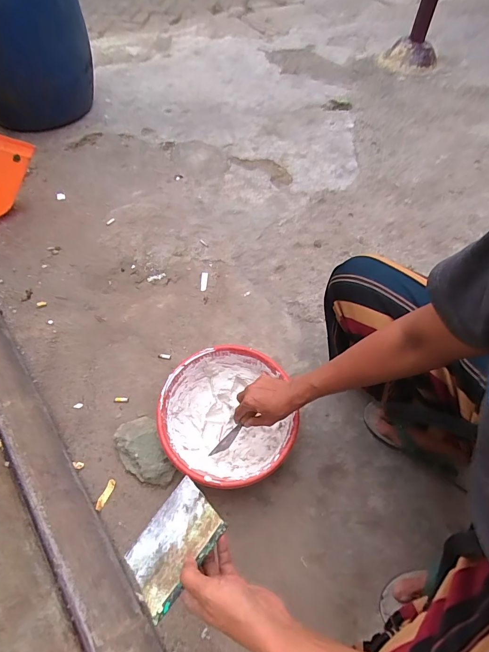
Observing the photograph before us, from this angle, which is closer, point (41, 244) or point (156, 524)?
point (156, 524)

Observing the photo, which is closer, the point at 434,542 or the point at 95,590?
the point at 95,590

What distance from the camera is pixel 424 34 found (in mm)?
1639

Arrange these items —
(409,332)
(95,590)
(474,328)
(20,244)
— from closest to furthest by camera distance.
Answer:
(474,328), (409,332), (95,590), (20,244)

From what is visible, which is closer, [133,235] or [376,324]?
[376,324]

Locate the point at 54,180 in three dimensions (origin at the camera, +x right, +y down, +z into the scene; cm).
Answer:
(-64.4, -49.3, 114.0)

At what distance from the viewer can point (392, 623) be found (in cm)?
49.4

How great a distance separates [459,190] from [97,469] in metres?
1.330

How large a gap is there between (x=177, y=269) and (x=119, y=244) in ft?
0.684

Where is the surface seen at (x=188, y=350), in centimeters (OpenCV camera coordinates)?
(-13.4, 5.8, 80.1)

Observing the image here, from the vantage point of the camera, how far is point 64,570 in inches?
19.99

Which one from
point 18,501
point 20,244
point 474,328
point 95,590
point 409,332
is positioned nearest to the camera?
point 474,328

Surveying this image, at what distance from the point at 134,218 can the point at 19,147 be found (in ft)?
1.087

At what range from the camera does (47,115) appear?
1.313 metres

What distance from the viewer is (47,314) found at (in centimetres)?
84.3

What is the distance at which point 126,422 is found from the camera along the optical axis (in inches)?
27.74

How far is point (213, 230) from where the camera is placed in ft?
3.357

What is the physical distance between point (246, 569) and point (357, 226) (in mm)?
918

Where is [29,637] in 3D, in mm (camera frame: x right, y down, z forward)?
(-259, 375, 399)

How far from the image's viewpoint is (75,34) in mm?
1179

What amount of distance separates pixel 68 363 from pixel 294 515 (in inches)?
23.01

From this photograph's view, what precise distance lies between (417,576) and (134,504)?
509 millimetres

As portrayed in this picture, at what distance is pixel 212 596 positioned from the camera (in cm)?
31.2
